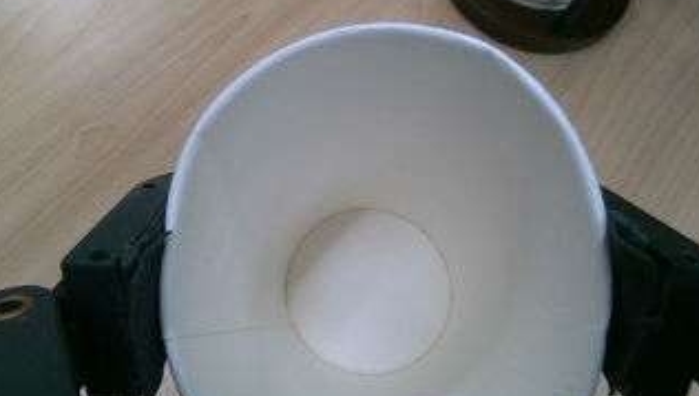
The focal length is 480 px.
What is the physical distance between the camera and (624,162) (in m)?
0.249

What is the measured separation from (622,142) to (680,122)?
39 millimetres

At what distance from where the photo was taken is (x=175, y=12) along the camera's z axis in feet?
0.799

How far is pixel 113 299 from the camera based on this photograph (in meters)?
0.065

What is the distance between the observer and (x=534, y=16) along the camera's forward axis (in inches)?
10.30

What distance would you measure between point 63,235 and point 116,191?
0.028 m

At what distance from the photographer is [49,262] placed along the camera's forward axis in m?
0.187

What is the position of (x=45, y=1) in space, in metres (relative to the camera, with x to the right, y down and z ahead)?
(-0.157, -0.102, 0.234)

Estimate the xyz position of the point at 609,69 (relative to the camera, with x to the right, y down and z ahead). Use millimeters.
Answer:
(141, -70, 272)

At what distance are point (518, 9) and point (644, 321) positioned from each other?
22.9cm

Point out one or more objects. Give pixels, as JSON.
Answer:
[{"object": "white paper cup", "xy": [388, 251]}]

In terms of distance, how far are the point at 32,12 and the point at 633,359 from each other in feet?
0.928

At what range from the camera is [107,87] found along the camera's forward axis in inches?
8.71

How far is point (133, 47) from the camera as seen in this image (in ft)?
0.760

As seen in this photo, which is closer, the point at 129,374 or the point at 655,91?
the point at 129,374

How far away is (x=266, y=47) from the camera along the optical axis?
9.59 inches

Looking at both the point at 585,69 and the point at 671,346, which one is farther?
the point at 585,69

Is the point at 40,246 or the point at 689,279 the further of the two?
the point at 40,246
